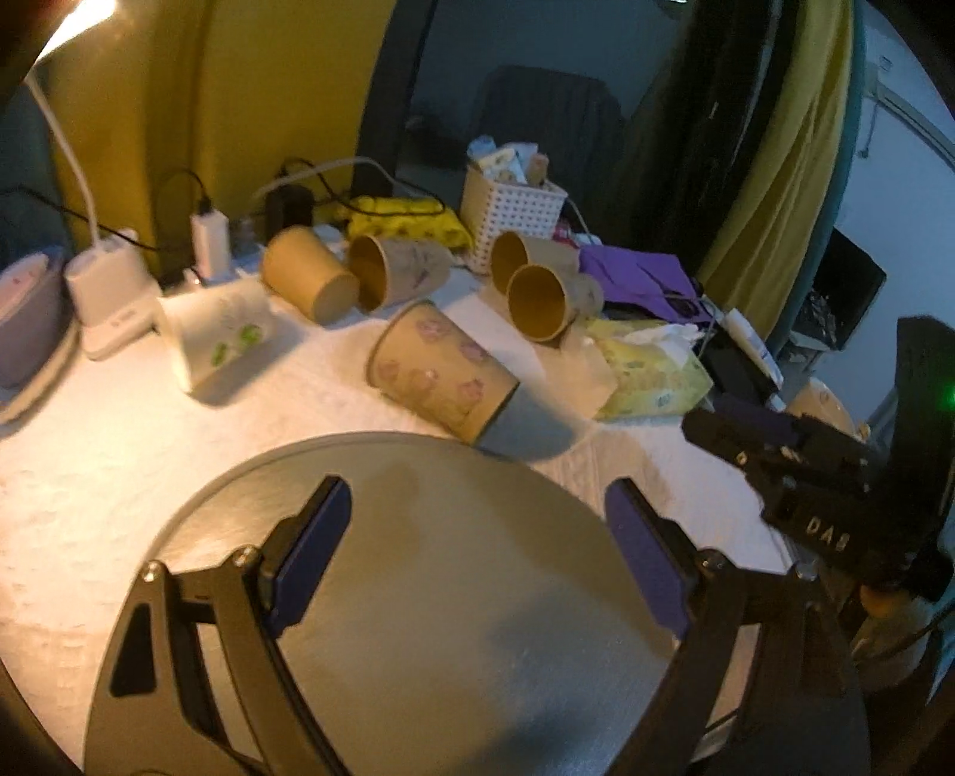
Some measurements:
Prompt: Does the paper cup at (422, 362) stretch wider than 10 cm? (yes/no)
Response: no

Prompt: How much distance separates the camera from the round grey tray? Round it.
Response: around 16 cm

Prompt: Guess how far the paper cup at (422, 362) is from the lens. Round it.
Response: around 22 cm

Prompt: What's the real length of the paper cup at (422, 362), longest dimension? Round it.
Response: around 9 cm

